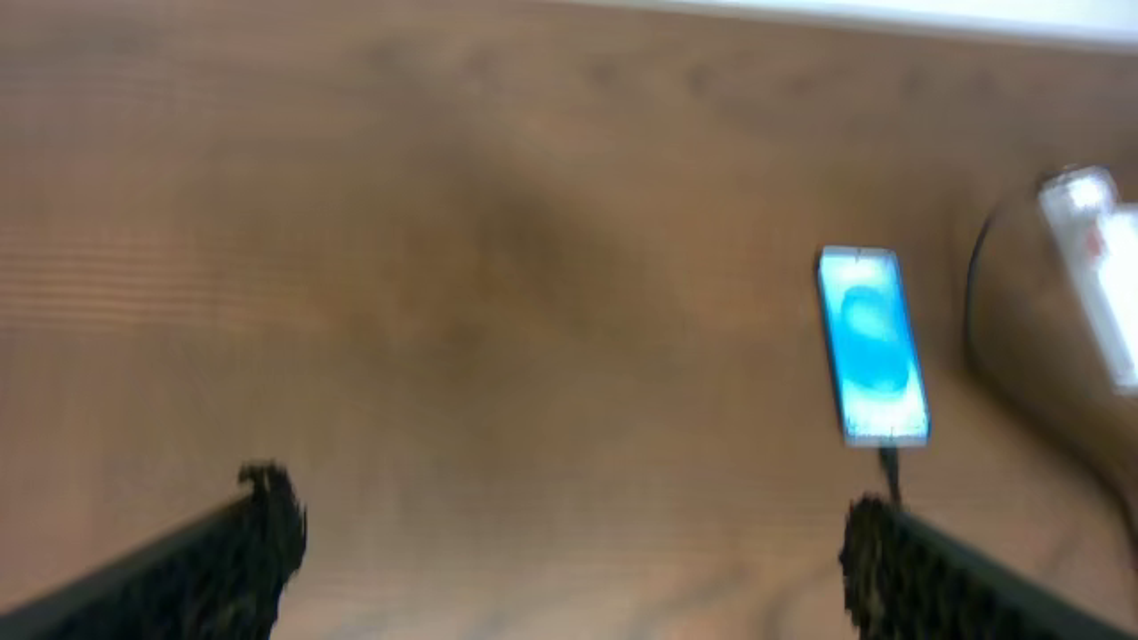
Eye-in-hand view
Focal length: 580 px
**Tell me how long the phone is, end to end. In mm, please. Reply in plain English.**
around 172 millimetres

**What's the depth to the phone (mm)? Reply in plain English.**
Somewhere near 470 millimetres.

